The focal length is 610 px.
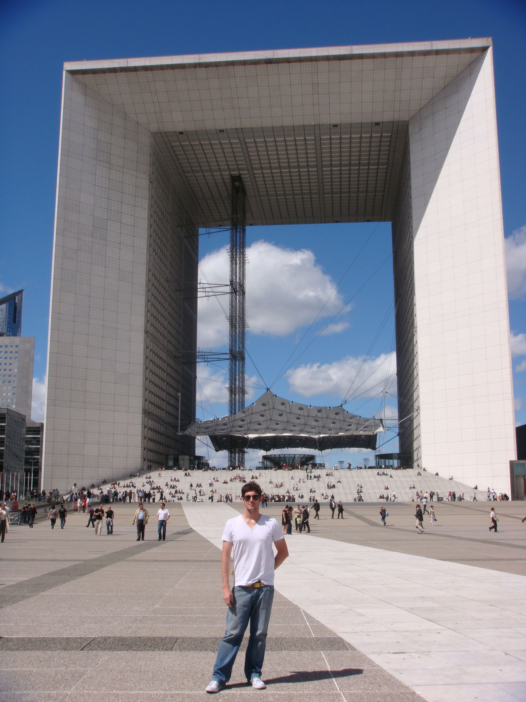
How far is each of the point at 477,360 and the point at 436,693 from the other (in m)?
58.6

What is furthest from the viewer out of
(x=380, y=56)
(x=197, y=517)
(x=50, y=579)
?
(x=380, y=56)

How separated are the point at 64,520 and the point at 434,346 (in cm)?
4433

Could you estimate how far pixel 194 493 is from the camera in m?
54.0

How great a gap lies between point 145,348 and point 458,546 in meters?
55.4

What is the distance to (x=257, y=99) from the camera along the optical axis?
2539 inches

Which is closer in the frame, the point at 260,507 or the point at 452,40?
the point at 260,507

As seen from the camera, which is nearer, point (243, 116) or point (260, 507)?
point (260, 507)

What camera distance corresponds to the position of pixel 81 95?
2643 inches

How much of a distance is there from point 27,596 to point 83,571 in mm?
3371

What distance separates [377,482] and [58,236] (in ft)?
137

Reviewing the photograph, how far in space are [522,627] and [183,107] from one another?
67.1 m

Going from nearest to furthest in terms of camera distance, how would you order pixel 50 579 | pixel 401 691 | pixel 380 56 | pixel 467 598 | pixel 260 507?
pixel 401 691 → pixel 467 598 → pixel 50 579 → pixel 260 507 → pixel 380 56

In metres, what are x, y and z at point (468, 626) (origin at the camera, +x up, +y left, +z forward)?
(-3.21, -2.40, 7.09)

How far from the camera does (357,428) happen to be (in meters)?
76.7

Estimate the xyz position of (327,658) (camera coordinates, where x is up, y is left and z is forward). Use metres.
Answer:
(-2.99, -0.63, 5.92)

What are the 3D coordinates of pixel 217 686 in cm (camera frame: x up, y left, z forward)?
(-276, 37, 501)

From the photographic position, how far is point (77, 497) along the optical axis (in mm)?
50688

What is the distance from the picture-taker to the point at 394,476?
5794 centimetres

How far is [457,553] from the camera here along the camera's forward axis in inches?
643

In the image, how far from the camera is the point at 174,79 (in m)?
63.5

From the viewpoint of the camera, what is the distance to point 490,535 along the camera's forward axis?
23.5m

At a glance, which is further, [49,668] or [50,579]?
[50,579]
